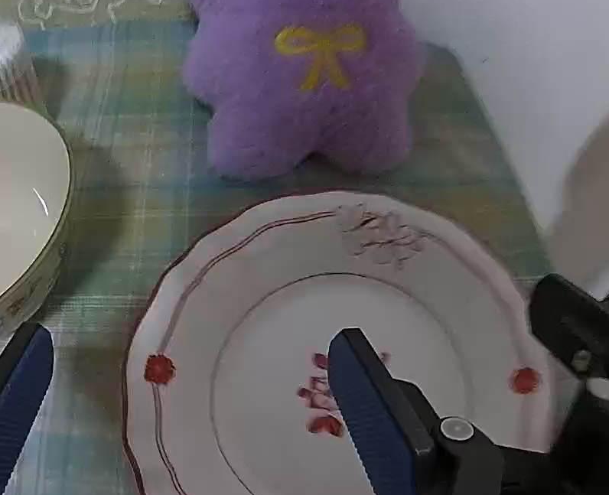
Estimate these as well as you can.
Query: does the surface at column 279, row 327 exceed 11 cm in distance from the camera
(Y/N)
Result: Y
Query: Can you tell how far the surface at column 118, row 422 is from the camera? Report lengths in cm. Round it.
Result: 18 cm
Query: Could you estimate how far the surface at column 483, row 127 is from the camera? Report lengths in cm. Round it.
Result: 31 cm
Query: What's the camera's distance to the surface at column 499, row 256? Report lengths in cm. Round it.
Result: 25 cm
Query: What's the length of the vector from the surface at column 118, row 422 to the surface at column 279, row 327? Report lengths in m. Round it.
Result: 0.08 m
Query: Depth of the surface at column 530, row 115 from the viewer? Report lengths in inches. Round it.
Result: 18 in
